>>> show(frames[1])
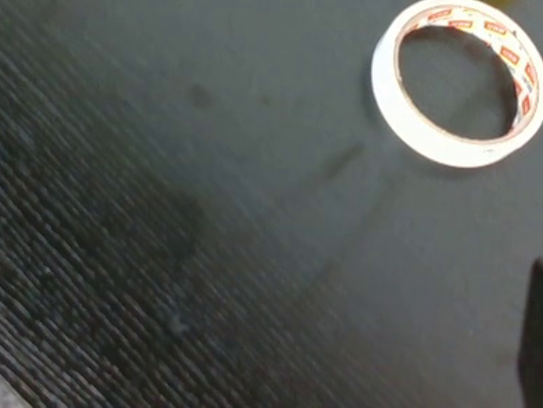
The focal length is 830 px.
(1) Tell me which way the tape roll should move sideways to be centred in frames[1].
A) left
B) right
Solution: A
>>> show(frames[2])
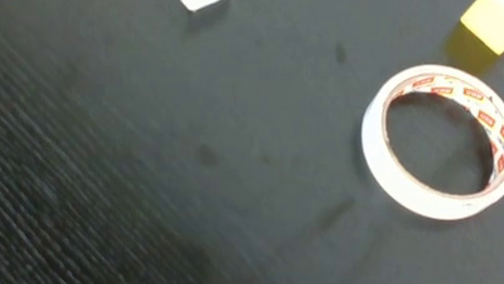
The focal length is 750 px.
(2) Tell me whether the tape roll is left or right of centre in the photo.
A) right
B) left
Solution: A
